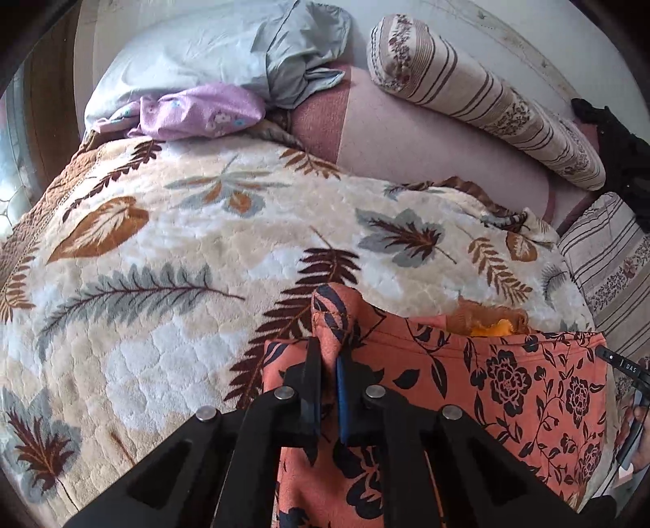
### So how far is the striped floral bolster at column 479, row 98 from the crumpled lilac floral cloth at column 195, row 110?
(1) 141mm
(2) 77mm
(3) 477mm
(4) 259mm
(3)

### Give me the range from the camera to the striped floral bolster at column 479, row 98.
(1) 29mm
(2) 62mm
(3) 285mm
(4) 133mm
(3)

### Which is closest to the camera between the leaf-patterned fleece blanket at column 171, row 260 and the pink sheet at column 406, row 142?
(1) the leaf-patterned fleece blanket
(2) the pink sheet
(1)

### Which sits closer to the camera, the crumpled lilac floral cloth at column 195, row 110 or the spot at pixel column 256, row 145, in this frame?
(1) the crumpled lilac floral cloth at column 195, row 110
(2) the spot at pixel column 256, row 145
(1)

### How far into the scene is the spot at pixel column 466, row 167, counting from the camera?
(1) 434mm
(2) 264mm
(1)

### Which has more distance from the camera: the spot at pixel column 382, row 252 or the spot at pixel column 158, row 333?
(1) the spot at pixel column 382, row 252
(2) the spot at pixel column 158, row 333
(1)

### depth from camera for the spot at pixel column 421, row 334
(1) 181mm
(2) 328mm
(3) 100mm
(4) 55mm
(1)

